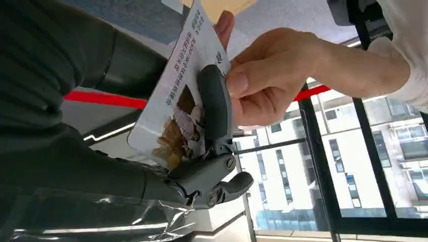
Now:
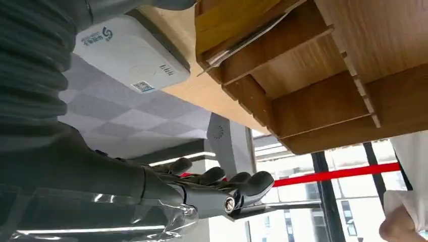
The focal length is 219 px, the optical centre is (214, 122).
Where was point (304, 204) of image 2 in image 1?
[291, 142]
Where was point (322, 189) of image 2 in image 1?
[306, 122]
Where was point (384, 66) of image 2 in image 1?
out of view
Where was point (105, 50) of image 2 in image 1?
out of view
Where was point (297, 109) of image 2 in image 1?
out of view
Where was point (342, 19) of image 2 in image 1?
out of view
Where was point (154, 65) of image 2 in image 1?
out of view
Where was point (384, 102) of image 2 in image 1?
out of view
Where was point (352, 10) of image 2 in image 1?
out of view
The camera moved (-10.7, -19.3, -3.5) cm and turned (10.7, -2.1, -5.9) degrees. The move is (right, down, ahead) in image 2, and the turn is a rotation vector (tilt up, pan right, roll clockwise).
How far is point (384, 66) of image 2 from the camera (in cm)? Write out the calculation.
In image 1: out of view, so can't triangulate
Depth ≈ 21.4 cm
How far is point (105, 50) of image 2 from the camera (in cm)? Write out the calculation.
In image 1: out of view, so can't triangulate
Depth ≈ 22.7 cm
